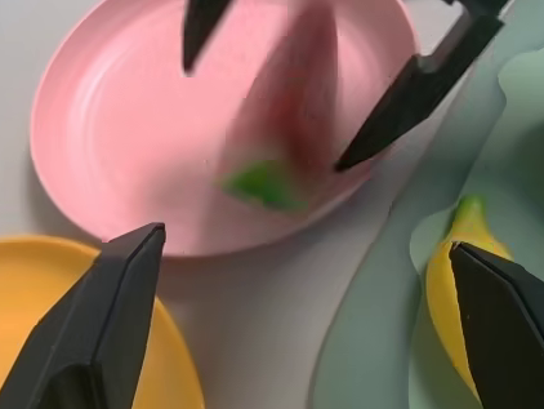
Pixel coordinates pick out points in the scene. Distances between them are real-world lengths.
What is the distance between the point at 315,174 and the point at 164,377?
105mm

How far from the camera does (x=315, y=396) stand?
19.1 cm

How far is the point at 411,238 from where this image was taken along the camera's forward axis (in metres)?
0.213

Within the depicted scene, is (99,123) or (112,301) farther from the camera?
(99,123)

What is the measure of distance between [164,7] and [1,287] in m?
0.177

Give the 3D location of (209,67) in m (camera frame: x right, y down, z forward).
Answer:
(-0.034, -0.074, 0.280)

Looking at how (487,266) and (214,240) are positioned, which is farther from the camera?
(214,240)

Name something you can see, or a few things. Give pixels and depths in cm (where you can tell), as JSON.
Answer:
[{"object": "pink plate", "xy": [114, 132], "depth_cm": 27.1}, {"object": "red watermelon wedge", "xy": [286, 106]}]

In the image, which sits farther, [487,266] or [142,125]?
[142,125]

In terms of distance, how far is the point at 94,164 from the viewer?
0.850 ft

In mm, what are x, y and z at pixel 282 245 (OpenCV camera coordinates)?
(5, 18, 226)

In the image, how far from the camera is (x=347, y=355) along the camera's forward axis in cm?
19.6

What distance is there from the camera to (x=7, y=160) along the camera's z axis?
0.281 m

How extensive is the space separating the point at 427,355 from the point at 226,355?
3.12 inches

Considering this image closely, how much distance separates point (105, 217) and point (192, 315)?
63 millimetres

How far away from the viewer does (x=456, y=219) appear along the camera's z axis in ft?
0.659

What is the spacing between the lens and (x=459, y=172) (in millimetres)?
223

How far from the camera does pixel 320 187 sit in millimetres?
224
